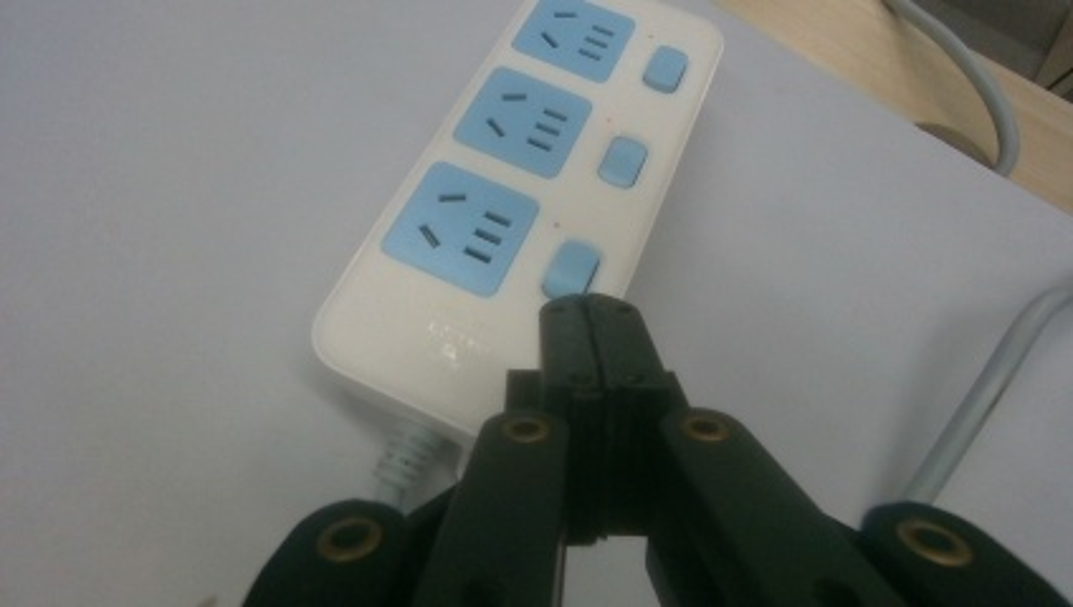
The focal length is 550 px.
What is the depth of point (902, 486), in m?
0.17
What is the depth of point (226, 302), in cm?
16.8
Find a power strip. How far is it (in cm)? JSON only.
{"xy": [507, 216], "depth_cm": 15.6}
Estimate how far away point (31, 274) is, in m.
0.17
